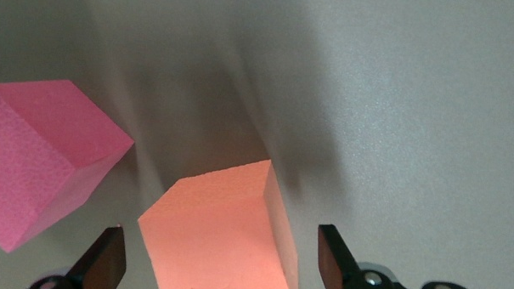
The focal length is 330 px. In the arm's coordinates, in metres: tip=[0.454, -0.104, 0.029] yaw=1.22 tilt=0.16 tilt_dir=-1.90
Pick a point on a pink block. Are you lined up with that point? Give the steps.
Pink block: at (44, 146)
Where the gripper would land: (222, 229)
Gap right in the picture ≈ -0.078 m
Gap up in the picture ≈ 0.046 m
Picture right, in the arm's axes = (cos(yaw), sin(yaw)) = (cos(1.22), sin(1.22)) = (0.344, 0.939)
Picture up, in the arm's axes = (-sin(yaw), cos(yaw)) = (-0.939, 0.344)
Move = gap right × picture right + gap up × picture up = -0.078 × (0.344, 0.939) + 0.046 × (-0.939, 0.344) = (-0.070, -0.057) m
New position = tip + move = (0.454, -0.104) + (-0.070, -0.057) = (0.384, -0.161) m
Distance to move = √((-0.070)² + (-0.057)²) = 0.090 m
Lined up (within 0.02 m)? 0.090 ≥ 0.02, so no
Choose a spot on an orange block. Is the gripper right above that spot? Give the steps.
Orange block: at (220, 245)
Where the gripper would land: (222, 229)
Gap right in the picture ≈ 0.006 m
Gap up in the picture ≈ 0.011 m (measured in the arm's xy plane; from this camera angle, the point appears below the landing spot)
Picture right, in the arm's axes = (cos(yaw), sin(yaw)) = (cos(1.22), sin(1.22)) = (0.344, 0.939)
Picture up, in the arm's axes = (-sin(yaw), cos(yaw)) = (-0.939, 0.344)
Move = gap right × picture right + gap up × picture up = 0.006 × (0.344, 0.939) + 0.011 × (-0.939, 0.344) = (-0.008, 0.009) m
New position = tip + move = (0.454, -0.104) + (-0.008, 0.009) = (0.446, -0.095) m
Distance to move = √((-0.008)² + 0.009²) = 0.012 m
Lined up (within 0.02 m)? 0.012 < 0.02, so yes
